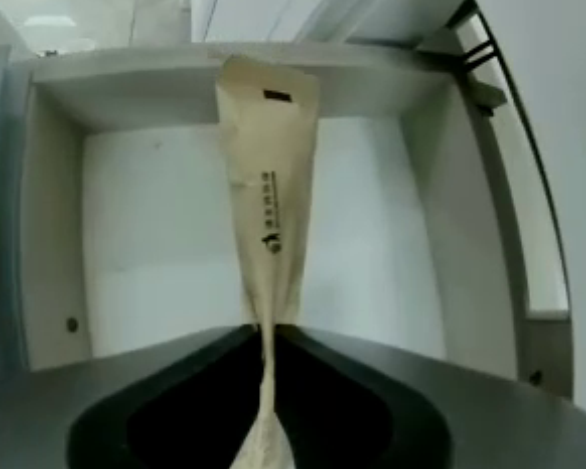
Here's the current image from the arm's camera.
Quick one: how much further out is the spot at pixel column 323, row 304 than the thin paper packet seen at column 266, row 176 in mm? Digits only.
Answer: 59
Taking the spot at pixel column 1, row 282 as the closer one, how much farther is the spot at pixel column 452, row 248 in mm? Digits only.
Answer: 89
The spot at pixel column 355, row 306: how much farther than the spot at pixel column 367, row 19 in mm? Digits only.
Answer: 46
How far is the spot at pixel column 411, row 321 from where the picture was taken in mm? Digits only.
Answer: 180
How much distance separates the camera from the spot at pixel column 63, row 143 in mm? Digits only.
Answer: 126
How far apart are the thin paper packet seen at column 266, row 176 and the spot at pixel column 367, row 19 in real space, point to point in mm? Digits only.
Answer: 100
